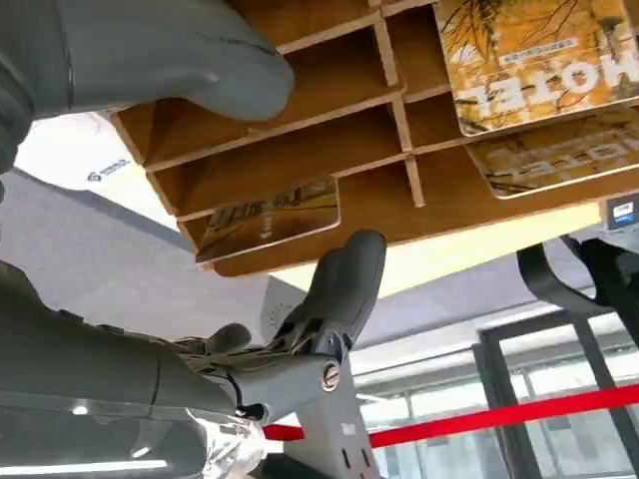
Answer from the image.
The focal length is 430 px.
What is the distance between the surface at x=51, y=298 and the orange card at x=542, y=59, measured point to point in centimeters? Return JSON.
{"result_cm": 250.7}

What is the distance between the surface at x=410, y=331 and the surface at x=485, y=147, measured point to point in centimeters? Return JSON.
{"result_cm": 325.0}

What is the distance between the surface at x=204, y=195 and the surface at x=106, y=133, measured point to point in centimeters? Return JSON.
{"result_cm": 11.1}

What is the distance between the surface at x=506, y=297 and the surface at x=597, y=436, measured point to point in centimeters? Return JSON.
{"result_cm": 101.0}

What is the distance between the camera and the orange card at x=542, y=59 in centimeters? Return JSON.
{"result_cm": 14.8}

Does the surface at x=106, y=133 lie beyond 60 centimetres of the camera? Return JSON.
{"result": false}

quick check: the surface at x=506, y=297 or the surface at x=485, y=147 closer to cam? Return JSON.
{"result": "surface at x=485, y=147"}

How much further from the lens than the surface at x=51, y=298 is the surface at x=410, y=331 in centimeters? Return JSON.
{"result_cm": 113.3}

